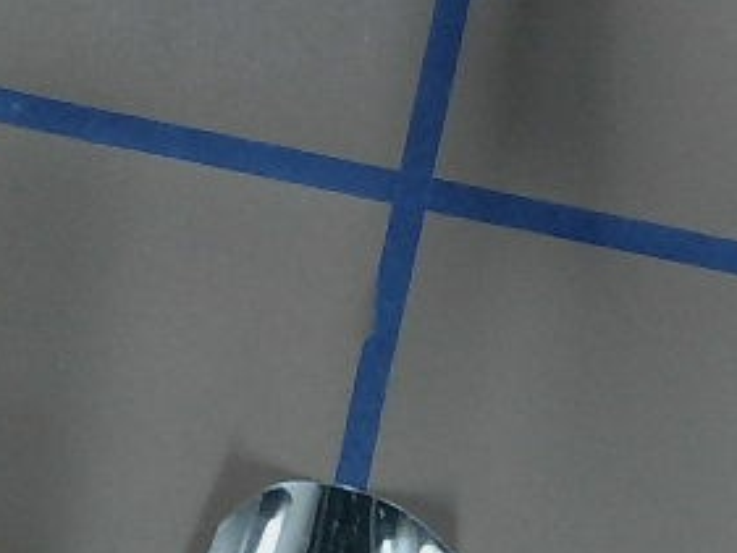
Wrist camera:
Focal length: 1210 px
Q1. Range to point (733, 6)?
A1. 0.381 m

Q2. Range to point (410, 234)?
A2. 0.363 m

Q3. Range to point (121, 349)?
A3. 0.349 m

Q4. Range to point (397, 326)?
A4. 0.361 m

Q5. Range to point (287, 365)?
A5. 0.356 m

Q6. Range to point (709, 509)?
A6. 0.373 m

